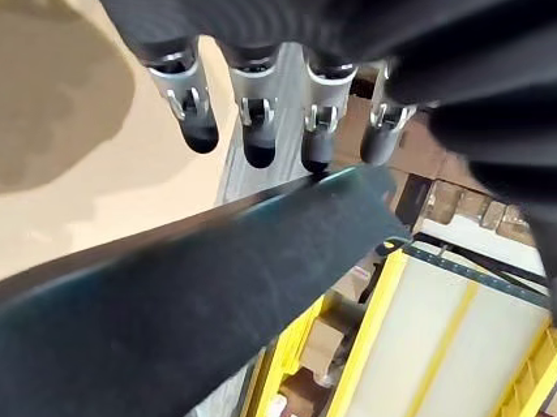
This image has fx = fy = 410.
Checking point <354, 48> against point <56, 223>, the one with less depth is point <354, 48>.
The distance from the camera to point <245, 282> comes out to 0.102 m.
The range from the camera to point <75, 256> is 0.096 m.
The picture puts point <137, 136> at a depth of 0.379 m.
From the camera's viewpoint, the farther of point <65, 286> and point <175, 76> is point <175, 76>.
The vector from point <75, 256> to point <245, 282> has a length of 0.040 m.
